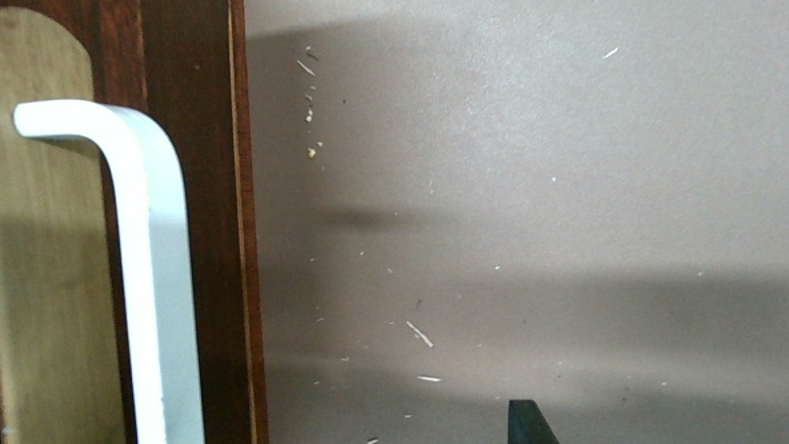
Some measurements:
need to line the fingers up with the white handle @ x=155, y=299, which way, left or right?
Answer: left
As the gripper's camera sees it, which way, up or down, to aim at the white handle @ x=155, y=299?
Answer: up
